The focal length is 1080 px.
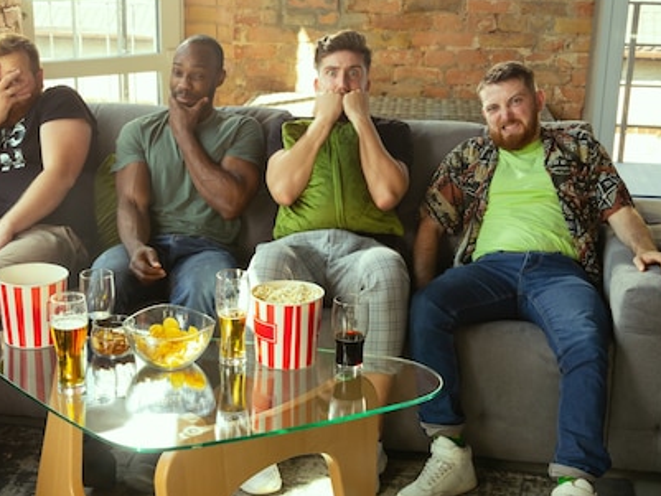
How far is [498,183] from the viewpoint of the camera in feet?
10.0

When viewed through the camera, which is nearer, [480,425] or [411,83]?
[480,425]

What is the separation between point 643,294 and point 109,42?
10.5 ft

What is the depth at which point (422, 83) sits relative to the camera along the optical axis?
5339 mm

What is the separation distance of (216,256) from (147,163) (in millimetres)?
372

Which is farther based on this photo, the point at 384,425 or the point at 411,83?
the point at 411,83

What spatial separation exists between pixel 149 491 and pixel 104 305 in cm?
62

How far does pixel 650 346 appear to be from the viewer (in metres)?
2.72

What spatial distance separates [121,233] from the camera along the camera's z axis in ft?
10.2

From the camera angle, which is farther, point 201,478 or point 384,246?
point 384,246

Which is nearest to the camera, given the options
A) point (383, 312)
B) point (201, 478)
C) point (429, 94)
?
point (201, 478)

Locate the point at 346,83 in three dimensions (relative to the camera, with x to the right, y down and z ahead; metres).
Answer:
(0.05, -0.47, 3.08)

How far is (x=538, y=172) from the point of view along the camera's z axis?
3029 mm

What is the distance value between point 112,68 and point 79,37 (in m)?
0.24

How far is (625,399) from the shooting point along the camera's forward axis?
2.77 metres

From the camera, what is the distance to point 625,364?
2740 millimetres

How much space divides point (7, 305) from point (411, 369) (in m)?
0.88

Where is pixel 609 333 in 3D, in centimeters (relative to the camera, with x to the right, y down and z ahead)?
(70, 21, 274)

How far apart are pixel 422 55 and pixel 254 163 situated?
2.34 meters

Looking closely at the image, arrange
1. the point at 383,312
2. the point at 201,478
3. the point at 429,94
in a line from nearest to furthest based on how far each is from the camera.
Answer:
the point at 201,478 → the point at 383,312 → the point at 429,94

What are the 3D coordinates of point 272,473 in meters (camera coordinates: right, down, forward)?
(-0.14, 0.57, 2.70)

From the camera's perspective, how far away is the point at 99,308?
2.29 meters

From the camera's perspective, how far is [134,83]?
17.3 feet
